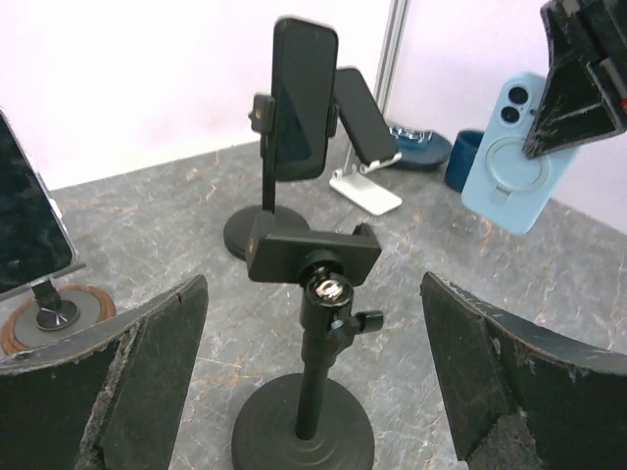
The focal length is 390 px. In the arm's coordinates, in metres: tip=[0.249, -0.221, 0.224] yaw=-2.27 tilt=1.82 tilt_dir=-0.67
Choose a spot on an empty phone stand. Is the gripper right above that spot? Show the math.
Empty phone stand: pixel (313, 257)
Where the gripper would land: below the image
Gap right in the image ≈ 0.001 m
Gap up in the image ≈ 0.050 m
Image right, in the arm's axes = (cos(yaw), sin(yaw)) = (cos(-2.27), sin(-2.27)) = (-0.644, -0.765)
Image up, in the arm's axes = (-sin(yaw), cos(yaw)) = (0.765, -0.644)
Move = gap right × image right + gap up × image up = 0.001 × (-0.644, -0.765) + 0.050 × (0.765, -0.644) = (0.038, -0.033) m
Target = tip + move = (0.249, -0.221) + (0.038, -0.033) = (0.287, -0.254) m
Length of the move = √(0.038² + (-0.033)²) = 0.050 m
Lined up (within 0.02 m)? 0.050 ≥ 0.02, so no
